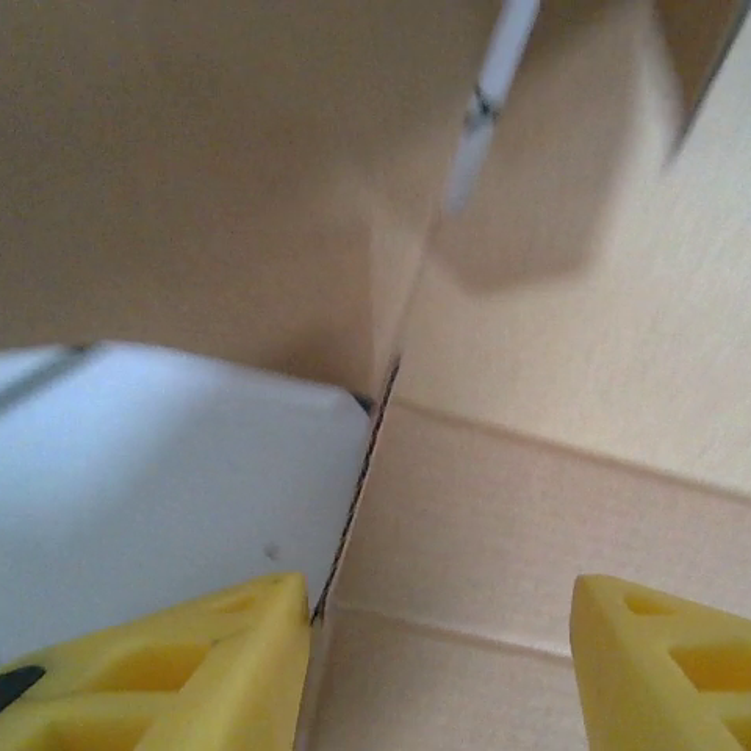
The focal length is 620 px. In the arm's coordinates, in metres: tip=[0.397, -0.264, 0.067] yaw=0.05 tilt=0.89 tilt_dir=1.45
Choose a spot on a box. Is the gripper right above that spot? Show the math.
Box: pixel (661, 340)
Spot straight below the gripper: (388, 619)
Gap right in the image ≈ 0.050 m
Gap up in the image ≈ 0.054 m
Image right, in the arm's axes = (cos(yaw), sin(yaw)) = (cos(0.05), sin(0.05)) = (0.999, 0.050)
Image up, in the arm's axes = (-sin(yaw), cos(yaw)) = (-0.050, 0.999)
Move = gap right · image right + gap up · image up = 0.050 · (0.999, 0.050) + 0.054 · (-0.050, 0.999) = (0.047, 0.056) m
Target = tip + move = (0.397, -0.264) + (0.047, 0.056) = (0.444, -0.208) m
Distance to move = √(0.047² + 0.056²) = 0.073 m
Lined up (within 0.02 m)? 0.073 ≥ 0.02, so no
